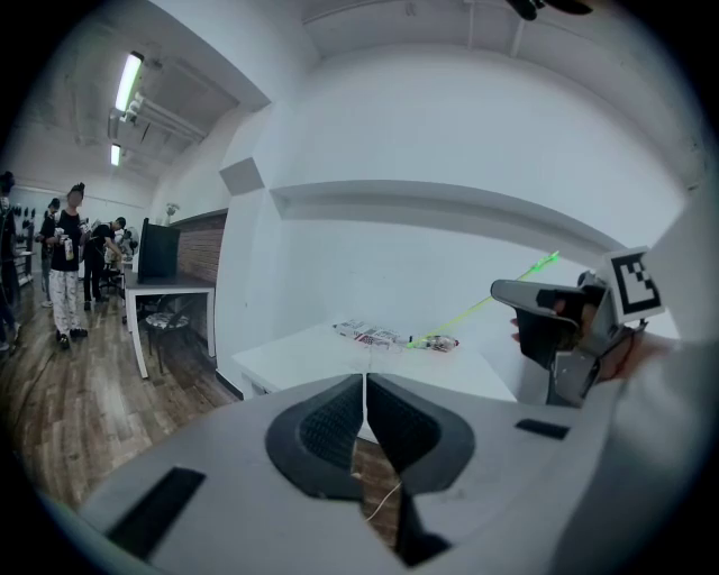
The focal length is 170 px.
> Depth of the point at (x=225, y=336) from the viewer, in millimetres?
1009 mm
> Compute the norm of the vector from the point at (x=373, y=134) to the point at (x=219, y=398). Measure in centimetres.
197.9 cm
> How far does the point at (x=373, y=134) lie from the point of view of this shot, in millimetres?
704 mm
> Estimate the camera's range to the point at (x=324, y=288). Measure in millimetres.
963 mm
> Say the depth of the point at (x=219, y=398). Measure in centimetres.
90.4 cm
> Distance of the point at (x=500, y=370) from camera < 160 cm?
yes
